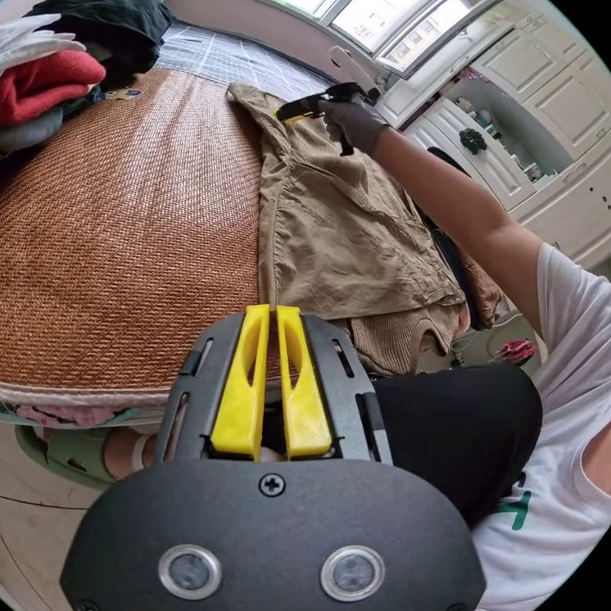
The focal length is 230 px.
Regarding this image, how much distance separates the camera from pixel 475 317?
1154 mm

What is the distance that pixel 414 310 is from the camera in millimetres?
704

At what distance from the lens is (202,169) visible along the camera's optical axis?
426 mm

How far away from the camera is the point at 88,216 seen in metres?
0.229

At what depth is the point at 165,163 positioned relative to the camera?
36.3 cm

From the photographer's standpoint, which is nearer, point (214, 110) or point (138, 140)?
point (138, 140)

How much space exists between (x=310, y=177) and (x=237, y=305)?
44.9cm

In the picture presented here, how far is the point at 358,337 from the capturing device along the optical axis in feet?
1.616

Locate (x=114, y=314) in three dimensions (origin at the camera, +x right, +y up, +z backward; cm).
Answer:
(-24.2, -1.1, -22.9)

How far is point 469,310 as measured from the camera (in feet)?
3.830

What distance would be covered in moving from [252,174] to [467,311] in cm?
127.5

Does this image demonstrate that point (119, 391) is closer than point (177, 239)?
Yes

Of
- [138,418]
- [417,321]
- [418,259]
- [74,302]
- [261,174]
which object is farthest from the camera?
[418,259]

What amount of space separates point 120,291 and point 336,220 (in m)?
0.518

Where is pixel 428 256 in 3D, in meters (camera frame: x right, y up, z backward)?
(0.585, 0.226, -1.001)

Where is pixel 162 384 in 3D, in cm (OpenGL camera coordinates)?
(-18.3, -10.4, -25.1)

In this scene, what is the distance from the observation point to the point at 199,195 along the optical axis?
0.388 meters

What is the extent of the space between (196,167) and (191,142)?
0.106 meters

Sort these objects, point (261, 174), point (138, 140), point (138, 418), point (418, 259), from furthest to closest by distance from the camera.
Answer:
point (418, 259)
point (261, 174)
point (138, 140)
point (138, 418)

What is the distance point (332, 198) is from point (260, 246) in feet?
1.094

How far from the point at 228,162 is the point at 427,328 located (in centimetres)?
75.9

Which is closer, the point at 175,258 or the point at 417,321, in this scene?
the point at 175,258

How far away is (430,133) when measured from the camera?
7.583 feet
